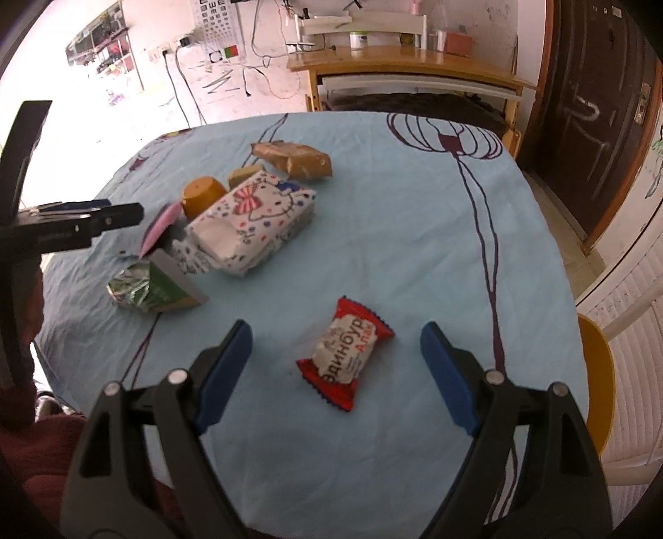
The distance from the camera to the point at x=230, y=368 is 8 cm.
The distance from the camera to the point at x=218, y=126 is 32 cm.
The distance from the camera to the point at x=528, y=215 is 17 cm.
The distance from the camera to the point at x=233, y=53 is 101 cm.
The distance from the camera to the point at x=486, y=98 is 118 cm.
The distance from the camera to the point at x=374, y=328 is 11 cm.
